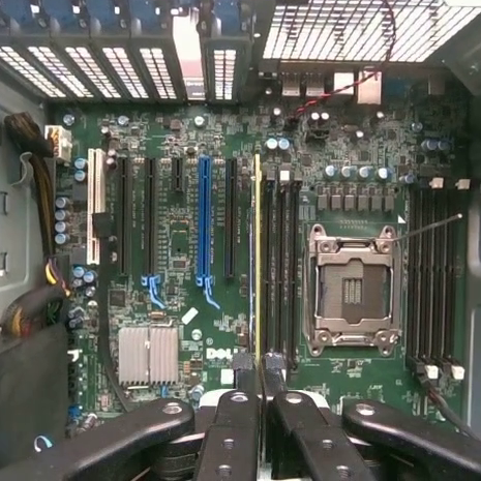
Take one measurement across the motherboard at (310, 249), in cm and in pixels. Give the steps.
True span ≈ 31.8 cm
Opposite edges: (59, 249), (464, 249)
Span in pixels = 464 - 59 = 405 px
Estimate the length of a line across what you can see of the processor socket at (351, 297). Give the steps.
True span ≈ 8.3 cm
Opposite edges: (351, 345), (353, 237)
Span in pixels = √((353 - 351)² + (345 - 237)²) = 108 px
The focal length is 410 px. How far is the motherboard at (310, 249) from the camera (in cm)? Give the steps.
Depth = focal length · true span / span in pixels = 410 · 31.8 / 405 = 32.2 cm
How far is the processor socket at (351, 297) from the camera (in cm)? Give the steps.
Depth = focal length · true span / span in pixels = 410 · 8.3 / 108 = 31.5 cm
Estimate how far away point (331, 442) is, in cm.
8.6
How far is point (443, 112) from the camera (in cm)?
31.9
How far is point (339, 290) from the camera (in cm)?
31.6
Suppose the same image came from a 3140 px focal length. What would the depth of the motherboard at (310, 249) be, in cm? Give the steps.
Depth = focal length · true span / span in pixels = 3140 · 31.8 / 405 = 246.5 cm
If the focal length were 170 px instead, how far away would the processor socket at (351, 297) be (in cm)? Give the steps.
Depth = focal length · true span / span in pixels = 170 · 8.3 / 108 = 13.1 cm
